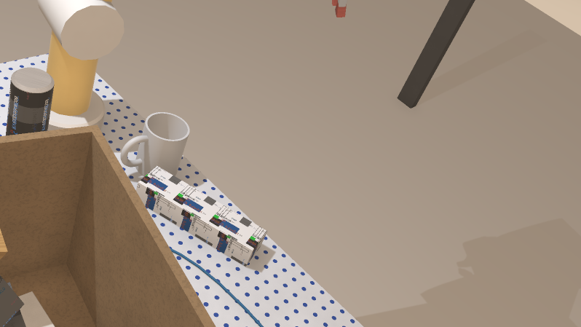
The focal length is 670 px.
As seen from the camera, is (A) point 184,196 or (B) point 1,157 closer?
(B) point 1,157

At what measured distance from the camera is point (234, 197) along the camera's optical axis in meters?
2.216

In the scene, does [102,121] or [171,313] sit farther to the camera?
[102,121]

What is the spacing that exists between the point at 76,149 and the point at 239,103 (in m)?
1.933

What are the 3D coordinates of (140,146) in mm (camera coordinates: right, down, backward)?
(-221, -25, -984)

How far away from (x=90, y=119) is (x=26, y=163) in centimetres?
32.5

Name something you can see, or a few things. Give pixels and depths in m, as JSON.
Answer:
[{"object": "can", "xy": [29, 101], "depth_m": 0.863}, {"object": "mug", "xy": [157, 146], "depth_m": 0.957}, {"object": "box", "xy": [200, 215], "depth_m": 0.924}]

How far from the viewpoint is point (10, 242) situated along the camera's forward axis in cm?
75.0

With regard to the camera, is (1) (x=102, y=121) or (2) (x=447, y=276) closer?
(1) (x=102, y=121)

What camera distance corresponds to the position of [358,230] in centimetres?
229.9

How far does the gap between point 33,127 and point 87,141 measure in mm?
227

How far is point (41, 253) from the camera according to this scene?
2.603 feet

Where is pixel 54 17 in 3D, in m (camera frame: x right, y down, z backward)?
(-0.310, -0.191, -0.879)

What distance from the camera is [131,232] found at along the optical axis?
65.9cm

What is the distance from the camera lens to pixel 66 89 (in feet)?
3.142

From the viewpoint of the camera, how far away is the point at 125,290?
69.3 cm

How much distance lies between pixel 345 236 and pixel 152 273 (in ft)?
5.436

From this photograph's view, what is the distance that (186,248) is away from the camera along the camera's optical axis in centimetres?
92.0
